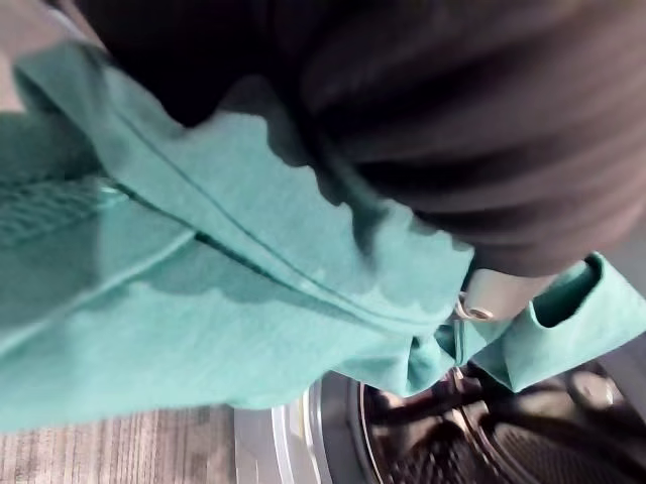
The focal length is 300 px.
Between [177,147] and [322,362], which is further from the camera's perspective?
[322,362]

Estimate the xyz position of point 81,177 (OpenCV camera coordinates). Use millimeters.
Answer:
(-53, -16, 65)

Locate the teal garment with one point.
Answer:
[253, 304]

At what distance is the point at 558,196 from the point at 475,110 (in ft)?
0.100

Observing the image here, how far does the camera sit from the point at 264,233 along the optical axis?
7.0cm

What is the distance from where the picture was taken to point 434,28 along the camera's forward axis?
49mm

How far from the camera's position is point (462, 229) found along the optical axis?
82 mm

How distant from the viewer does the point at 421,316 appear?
90 mm

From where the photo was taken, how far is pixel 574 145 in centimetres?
6.1

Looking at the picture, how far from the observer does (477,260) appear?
0.090 m

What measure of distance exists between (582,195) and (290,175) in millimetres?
67

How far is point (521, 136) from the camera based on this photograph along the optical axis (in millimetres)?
60

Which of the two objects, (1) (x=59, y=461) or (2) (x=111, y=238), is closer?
(2) (x=111, y=238)

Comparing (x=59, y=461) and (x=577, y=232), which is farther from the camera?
(x=59, y=461)

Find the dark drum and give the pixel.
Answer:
(485, 444)

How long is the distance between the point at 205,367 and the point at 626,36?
10.7 cm

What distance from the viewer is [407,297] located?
3.40 inches

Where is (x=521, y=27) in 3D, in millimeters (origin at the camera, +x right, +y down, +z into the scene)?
(29, -34, 47)

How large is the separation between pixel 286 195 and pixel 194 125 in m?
0.028
